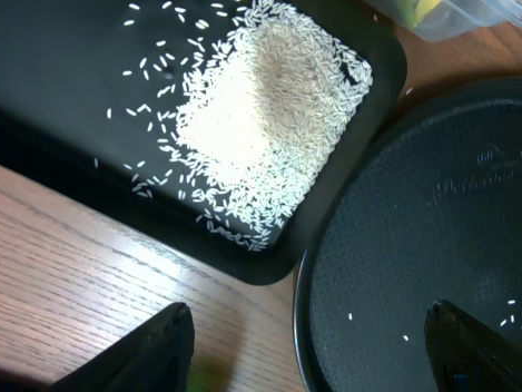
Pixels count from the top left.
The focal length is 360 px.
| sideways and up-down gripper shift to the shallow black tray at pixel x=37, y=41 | Left by 172 mm / up by 58 mm |
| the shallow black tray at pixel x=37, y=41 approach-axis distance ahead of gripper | 174 mm |
